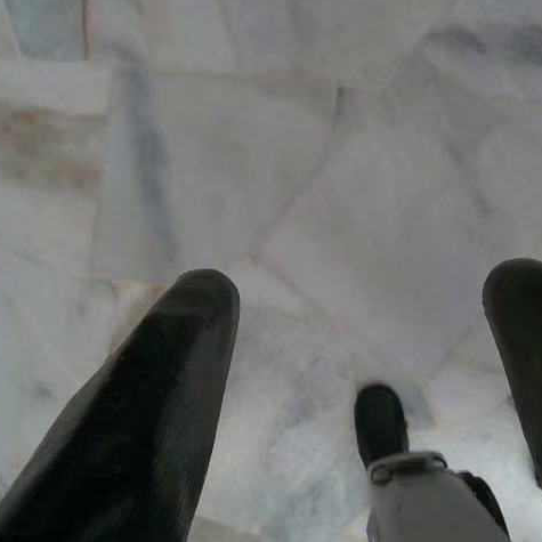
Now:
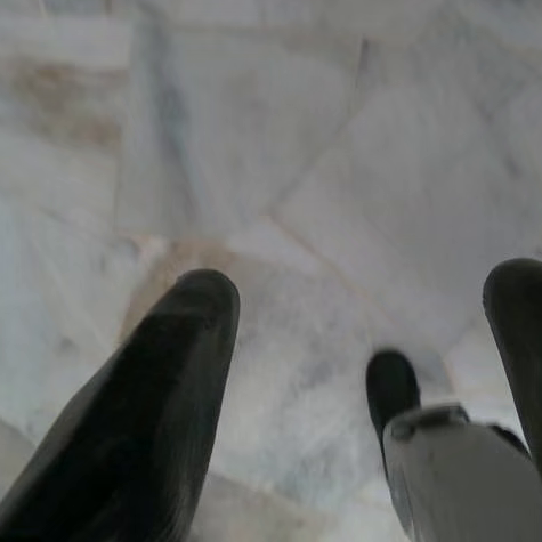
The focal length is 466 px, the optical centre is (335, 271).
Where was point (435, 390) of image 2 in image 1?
[417, 423]
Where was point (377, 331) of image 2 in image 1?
[359, 367]
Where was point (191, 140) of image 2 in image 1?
[171, 183]
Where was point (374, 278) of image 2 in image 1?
[355, 315]
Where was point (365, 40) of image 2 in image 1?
[340, 87]
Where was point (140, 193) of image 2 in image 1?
[120, 236]
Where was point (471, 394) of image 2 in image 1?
[453, 426]
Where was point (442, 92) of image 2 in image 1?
[414, 136]
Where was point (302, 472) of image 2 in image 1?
[289, 512]
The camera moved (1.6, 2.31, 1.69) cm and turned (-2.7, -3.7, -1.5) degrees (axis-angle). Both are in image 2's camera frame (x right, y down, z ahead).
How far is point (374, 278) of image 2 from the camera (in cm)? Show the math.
Same point in image 1: (355, 315)
Lens distortion: small
With the camera's turn undone = (355, 315) rotated by (2.7, 3.7, 1.5) degrees = (384, 294)
Shift in y = 294 - 278 = 16 px
Pixels from centre = 294 - 271 = 23 px
Depth = (focal length × move down - pixels from centre × move ahead) / shift = (466 × 2.31 - 23 × 1.69) / 16 = (1076.46 - 38.87) / 16 = 1037.59 / 16 = 64.8 cm
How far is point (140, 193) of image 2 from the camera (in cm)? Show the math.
Same point in image 1: (120, 236)
Lens distortion: small
With the camera's turn undone = (120, 236) rotated by (2.7, 3.7, 1.5) degrees = (156, 210)
Shift in y = 210 - 193 = 17 px
Pixels from centre = 210 - 271 = -61 px
Depth = (focal length × move down - pixels from centre × move ahead) / shift = (466 × 2.31 - (-61) × 1.69) / 17 = (1076.46 - (-103.09)) / 17 = 1179.55 / 17 = 69.4 cm
